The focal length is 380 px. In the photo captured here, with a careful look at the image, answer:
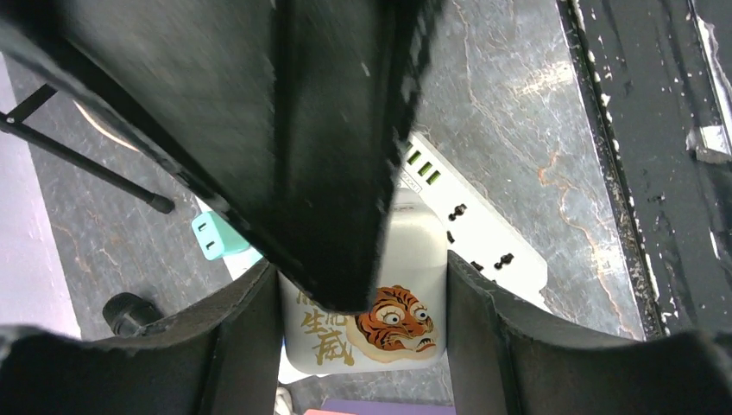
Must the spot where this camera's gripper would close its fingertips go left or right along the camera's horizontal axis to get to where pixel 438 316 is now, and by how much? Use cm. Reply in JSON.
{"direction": "right", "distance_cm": 2.4}

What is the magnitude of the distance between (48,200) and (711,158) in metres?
0.767

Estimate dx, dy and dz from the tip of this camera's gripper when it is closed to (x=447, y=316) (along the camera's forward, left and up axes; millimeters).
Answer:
(-27, -27, -17)

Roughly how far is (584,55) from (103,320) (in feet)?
2.150

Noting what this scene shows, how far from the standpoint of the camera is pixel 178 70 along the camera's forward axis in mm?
61

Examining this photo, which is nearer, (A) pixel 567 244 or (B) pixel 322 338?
(B) pixel 322 338

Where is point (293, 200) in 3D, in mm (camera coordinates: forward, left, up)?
(74, 16, 2)

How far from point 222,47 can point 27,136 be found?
39.8cm

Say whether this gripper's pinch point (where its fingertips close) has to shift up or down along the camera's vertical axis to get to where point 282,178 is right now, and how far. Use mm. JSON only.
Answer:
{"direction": "up", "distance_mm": 24}

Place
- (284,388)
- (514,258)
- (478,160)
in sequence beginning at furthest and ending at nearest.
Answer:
(284,388)
(478,160)
(514,258)

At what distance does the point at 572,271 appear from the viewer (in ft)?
0.933

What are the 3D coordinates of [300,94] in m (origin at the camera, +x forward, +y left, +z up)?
(0.066, 0.013, 0.020)

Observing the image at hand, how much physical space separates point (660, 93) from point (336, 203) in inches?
10.89

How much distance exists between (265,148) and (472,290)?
62 millimetres

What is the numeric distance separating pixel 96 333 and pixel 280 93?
2.112ft

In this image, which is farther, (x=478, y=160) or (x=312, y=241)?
(x=478, y=160)

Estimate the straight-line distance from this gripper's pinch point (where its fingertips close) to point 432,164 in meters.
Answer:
0.155

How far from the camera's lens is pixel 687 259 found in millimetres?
254

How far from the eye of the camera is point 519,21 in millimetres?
279

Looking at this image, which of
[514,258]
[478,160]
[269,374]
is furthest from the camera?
[478,160]

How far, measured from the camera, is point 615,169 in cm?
26.6

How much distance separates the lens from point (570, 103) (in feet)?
0.894

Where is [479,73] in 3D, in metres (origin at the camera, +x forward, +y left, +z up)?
(0.294, -0.085, 0.107)

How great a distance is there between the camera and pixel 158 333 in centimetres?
6.8

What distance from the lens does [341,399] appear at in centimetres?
38.1

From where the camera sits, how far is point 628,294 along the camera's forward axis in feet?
0.891
